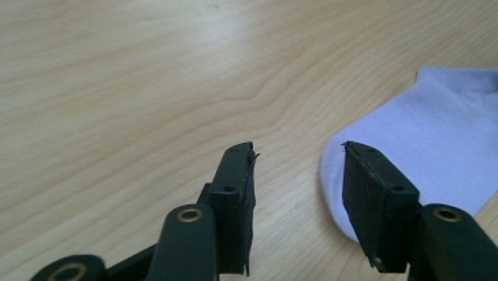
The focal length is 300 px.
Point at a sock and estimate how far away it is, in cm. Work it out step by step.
Pixel: (460, 132)
Endpoints: (395, 97), (479, 208)
Size in the image = √((479 − 395)² + (208 − 97)²) = 139 px
True size ≈ 8.5 cm
Depth = focal length × true size / size in the image = 300 × 8.5 / 139 = 18.3 cm
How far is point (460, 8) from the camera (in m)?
0.279
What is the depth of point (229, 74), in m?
0.202
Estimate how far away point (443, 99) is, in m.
0.203
